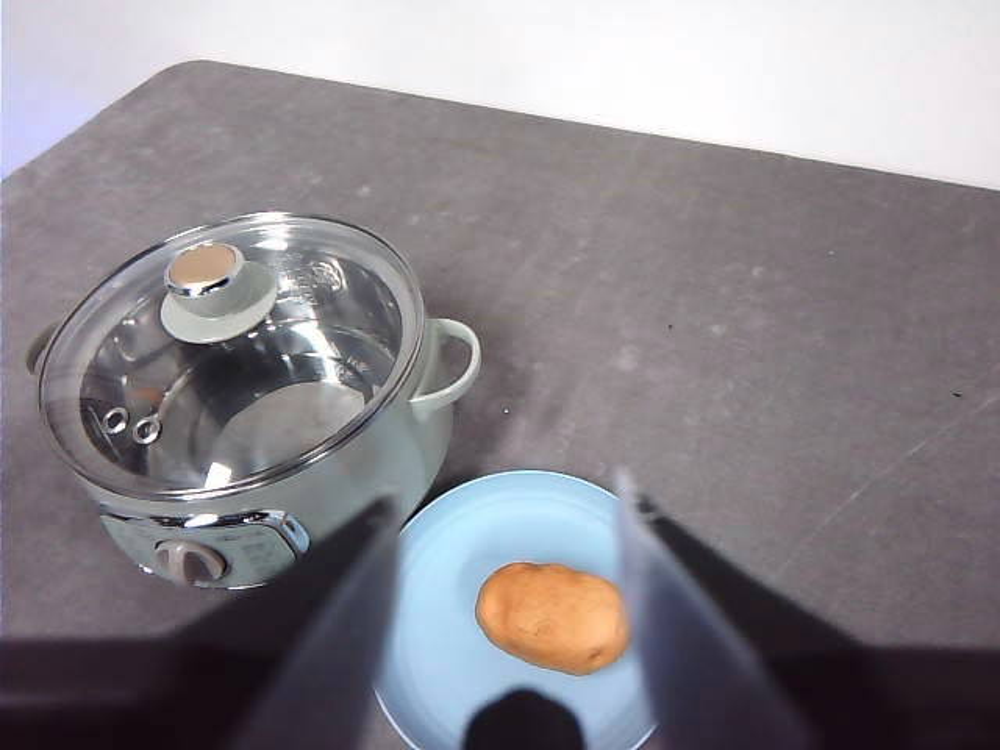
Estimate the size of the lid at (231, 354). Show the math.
True size ≈ 23.4 cm
Endpoints: (56, 442), (409, 266)
Apparent size = √((409 - 56)² + (442 - 266)²) = 394 px
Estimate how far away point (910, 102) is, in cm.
68.4
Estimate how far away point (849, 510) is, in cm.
49.2
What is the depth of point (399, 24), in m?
0.849
